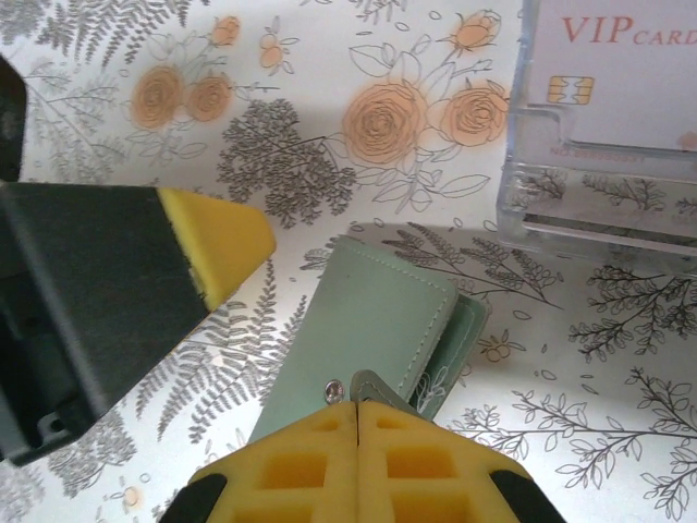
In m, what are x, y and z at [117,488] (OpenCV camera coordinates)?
(-0.125, 0.122, 0.225)

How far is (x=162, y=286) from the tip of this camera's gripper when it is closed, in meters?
0.06

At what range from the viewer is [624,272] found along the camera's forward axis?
0.15 meters

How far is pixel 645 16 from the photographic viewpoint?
10.0 centimetres

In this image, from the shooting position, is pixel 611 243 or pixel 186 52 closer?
pixel 611 243

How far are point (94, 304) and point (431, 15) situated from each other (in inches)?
7.18

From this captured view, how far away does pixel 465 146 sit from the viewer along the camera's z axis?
18.0 cm

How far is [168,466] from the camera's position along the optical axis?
0.703 feet

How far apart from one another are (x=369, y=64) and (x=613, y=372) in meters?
0.17

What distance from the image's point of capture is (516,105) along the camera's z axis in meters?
0.13

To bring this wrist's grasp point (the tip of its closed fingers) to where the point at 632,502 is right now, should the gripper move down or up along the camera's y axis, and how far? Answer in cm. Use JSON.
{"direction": "down", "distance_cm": 4.6}

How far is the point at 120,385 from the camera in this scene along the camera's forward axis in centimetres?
10.3

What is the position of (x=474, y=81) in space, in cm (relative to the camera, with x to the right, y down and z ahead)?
(5.3, -7.7, 18.2)

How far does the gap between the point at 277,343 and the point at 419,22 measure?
0.16 meters

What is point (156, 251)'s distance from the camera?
0.11 metres

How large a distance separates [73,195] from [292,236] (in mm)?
111

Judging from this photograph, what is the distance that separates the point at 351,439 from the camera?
7.3cm

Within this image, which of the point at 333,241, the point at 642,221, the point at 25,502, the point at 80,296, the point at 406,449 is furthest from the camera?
the point at 25,502

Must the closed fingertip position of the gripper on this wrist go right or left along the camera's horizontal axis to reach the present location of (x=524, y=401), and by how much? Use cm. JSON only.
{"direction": "right", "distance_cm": 6.4}

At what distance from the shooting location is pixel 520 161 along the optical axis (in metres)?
0.14

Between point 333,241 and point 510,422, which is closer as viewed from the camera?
point 510,422

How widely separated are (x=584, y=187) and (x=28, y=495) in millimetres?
336

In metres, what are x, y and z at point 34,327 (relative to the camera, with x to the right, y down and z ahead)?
(-0.077, 0.016, 0.102)

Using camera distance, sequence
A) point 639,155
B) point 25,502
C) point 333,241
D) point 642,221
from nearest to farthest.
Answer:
point 639,155
point 642,221
point 333,241
point 25,502

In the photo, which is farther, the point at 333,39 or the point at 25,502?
the point at 25,502

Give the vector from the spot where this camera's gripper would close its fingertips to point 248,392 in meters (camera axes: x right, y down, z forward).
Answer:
(-0.050, 0.027, 0.109)

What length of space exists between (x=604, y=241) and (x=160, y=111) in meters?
0.24
